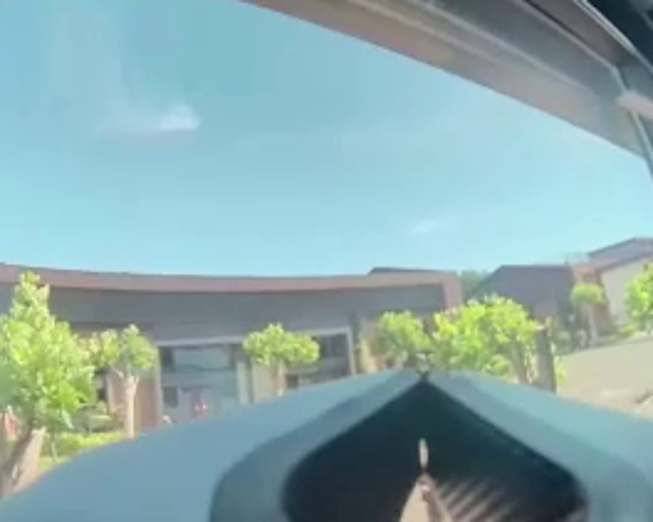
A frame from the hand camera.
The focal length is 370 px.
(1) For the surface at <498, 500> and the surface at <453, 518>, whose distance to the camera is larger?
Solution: The surface at <453, 518>.
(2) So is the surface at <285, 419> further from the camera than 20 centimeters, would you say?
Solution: No.
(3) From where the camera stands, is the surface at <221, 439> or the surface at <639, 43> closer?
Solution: The surface at <221, 439>.
